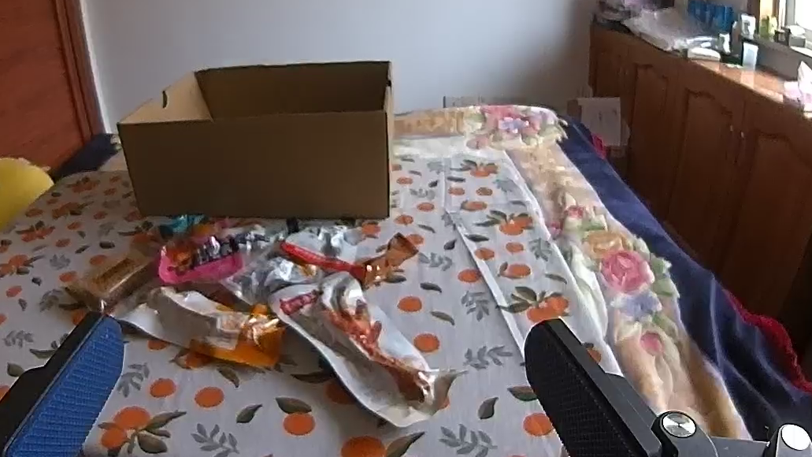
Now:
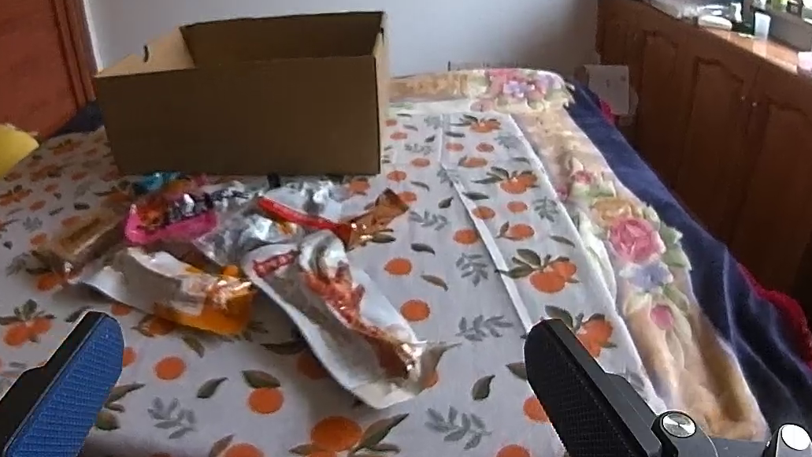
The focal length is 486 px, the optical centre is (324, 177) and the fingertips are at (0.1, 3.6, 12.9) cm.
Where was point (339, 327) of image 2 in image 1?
[361, 359]
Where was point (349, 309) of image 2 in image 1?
[369, 343]
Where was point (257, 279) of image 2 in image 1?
[284, 317]
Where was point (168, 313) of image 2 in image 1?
[204, 348]
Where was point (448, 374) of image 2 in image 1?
[458, 397]
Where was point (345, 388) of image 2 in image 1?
[370, 410]
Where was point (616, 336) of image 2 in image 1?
[605, 363]
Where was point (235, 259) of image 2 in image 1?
[263, 299]
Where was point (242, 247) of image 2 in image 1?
[268, 288]
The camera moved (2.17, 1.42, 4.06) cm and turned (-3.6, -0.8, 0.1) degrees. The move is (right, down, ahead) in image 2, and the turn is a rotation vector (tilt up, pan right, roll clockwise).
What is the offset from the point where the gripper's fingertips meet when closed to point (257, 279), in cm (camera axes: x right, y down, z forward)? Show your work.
In image 1: (284, 317)
Lens distortion: small
Without the rotation = (284, 317) rotated by (3.6, 0.8, -0.1) degrees = (292, 284)
Parallax in x = 292 - 257 = 35 px
Pixels from centre = 292 - 324 = -32 px
Depth = (focal length * move right - pixels from centre * move ahead) / parallax = (486 * 2.17 - (-32) * 4.06) / 35 = (1054.62 - (-129.92)) / 35 = 1184.54 / 35 = 33.8 cm
Right of the camera ≈ -4.8 cm
Down from the camera ≈ 7.2 cm
Offset = (right, down, depth) - fingertips = (-4.8, 7.2, 33.8) - (0.1, 3.6, 12.9) = (-4.9, 3.6, 20.9) cm
Between the fingers? no
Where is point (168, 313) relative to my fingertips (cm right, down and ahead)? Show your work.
In image 1: (204, 348)
Lens distortion: small
Without the rotation = (204, 348) rotated by (3.6, 0.8, -0.1) degrees = (214, 314)
Parallax in x = 214 - 168 = 46 px
Pixels from centre = 214 - 324 = -110 px
Depth = (focal length * move right - pixels from centre * move ahead) / parallax = (486 * 2.17 - (-110) * 4.06) / 46 = (1054.62 - (-446.6)) / 46 = 1501.22 / 46 = 32.6 cm
Right of the camera ≈ -11.2 cm
Down from the camera ≈ 9.8 cm
Offset = (right, down, depth) - fingertips = (-11.2, 9.8, 32.6) - (0.1, 3.6, 12.9) = (-11.3, 6.2, 19.7) cm
Between the fingers? no
